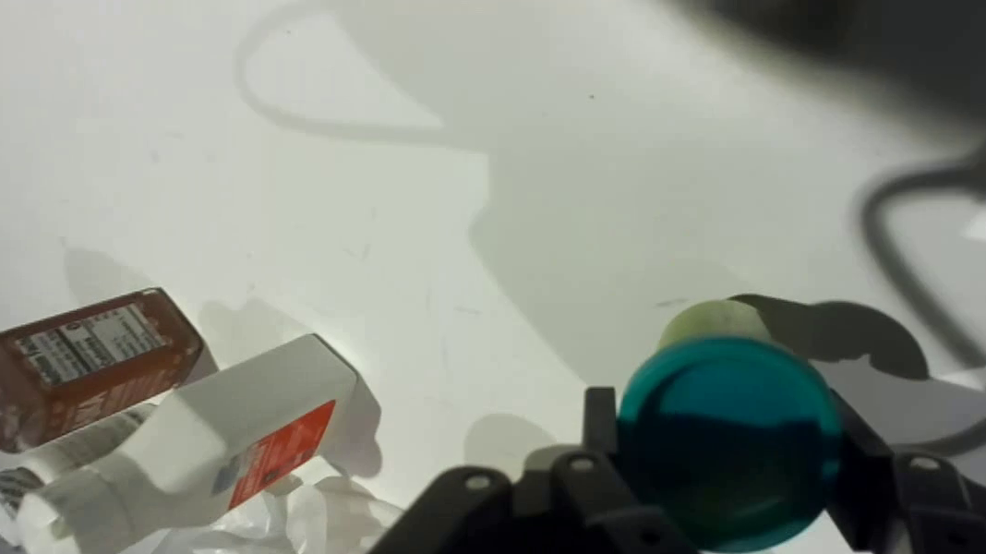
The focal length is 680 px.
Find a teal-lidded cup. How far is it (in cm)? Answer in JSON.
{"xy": [727, 458], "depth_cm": 15.2}
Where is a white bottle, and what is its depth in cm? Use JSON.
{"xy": [243, 423], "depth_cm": 25.3}
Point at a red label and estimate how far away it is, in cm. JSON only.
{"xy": [276, 455], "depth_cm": 28.3}
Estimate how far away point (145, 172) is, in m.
0.320
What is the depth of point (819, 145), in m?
0.180
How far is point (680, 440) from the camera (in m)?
0.153
